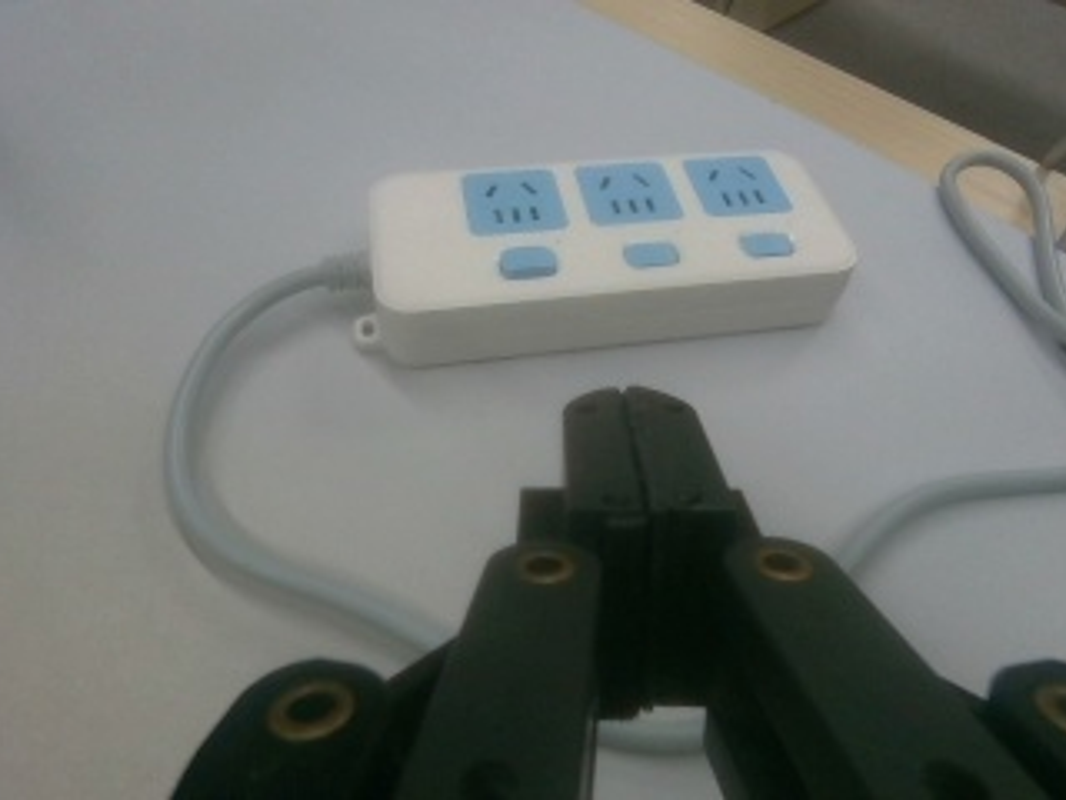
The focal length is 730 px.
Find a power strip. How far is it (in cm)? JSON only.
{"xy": [604, 255], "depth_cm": 24.3}
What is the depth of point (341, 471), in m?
0.222
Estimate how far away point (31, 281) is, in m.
0.261
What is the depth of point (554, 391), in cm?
24.5
